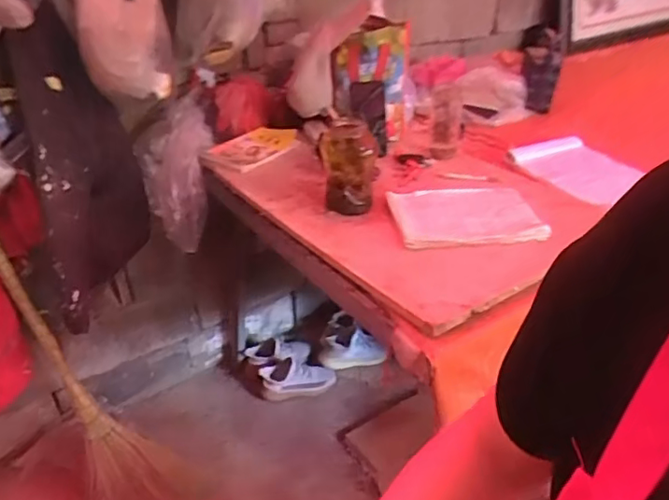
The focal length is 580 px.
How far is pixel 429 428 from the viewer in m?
1.697

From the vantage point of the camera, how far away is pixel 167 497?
1411mm

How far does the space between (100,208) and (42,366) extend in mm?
573

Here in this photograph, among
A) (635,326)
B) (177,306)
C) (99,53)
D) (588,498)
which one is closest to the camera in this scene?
(588,498)

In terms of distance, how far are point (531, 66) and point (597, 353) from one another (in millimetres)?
1594

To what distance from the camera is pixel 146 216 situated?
4.520 feet

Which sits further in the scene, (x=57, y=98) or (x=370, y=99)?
(x=370, y=99)

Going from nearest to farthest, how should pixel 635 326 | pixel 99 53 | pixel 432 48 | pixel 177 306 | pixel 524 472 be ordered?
pixel 635 326 → pixel 524 472 → pixel 99 53 → pixel 177 306 → pixel 432 48

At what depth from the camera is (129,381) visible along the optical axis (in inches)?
69.51

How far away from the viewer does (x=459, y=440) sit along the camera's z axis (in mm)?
424

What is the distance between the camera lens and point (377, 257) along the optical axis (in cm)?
98.6

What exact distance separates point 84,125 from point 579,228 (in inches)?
39.20

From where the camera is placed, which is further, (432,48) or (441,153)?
(432,48)

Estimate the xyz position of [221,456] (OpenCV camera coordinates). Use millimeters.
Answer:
(-299, 550, 1536)

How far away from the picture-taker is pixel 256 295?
77.10 inches

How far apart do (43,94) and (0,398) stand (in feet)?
2.423

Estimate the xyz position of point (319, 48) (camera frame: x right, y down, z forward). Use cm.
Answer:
(-4.2, -54.6, 155.9)

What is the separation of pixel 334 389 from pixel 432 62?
122.0 centimetres

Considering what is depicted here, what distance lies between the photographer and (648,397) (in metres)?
0.238

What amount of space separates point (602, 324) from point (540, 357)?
0.147ft

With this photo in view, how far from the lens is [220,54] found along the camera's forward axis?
1440mm

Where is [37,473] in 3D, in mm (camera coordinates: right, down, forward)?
(-775, 585, 1509)

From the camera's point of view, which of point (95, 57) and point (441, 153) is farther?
point (441, 153)
